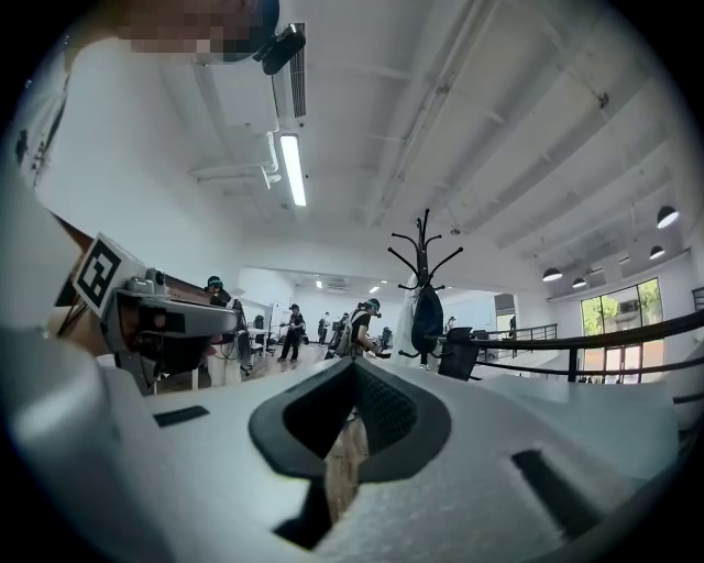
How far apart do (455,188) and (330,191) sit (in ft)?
7.51

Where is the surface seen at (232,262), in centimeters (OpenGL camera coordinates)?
(-251.8, 33.3, -302.2)

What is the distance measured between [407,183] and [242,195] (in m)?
2.96

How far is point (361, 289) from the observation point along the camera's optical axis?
199.85 inches

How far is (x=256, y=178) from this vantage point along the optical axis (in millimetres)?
1787

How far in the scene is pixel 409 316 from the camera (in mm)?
891

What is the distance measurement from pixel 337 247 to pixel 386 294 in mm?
2344

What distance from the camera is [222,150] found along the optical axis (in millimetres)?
1580

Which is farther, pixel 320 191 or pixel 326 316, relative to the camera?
pixel 326 316

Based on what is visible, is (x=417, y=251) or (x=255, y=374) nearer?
(x=417, y=251)

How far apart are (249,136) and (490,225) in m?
4.96

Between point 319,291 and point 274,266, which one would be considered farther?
point 319,291

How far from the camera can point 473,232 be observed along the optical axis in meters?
3.68

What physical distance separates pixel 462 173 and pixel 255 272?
4.95 m

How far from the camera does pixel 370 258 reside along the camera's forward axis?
3.75 metres

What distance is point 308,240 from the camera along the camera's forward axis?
11.708 ft

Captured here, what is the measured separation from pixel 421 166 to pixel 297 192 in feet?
6.37

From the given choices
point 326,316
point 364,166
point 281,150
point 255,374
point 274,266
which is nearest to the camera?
point 281,150

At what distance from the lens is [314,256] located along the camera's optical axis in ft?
11.67

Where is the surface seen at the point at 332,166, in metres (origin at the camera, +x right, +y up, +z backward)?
(-0.321, 1.751, -2.310)

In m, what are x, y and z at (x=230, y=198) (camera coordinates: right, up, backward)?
(-2.337, 1.519, -2.562)

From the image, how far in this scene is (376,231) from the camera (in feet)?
12.52

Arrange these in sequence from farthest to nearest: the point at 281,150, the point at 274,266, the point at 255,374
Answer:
the point at 274,266 → the point at 255,374 → the point at 281,150
